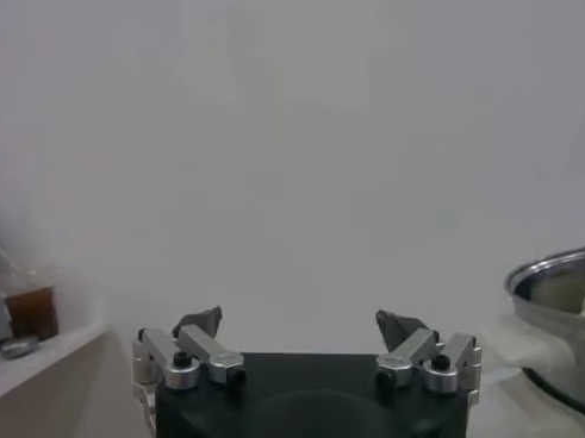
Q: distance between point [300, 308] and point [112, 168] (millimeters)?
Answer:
410 mm
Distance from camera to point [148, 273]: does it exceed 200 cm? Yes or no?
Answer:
no
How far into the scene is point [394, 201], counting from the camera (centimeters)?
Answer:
65.3 cm
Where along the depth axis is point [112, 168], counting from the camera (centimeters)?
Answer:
68.0 cm
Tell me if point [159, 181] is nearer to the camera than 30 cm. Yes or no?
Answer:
no
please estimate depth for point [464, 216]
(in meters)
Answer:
0.647 m
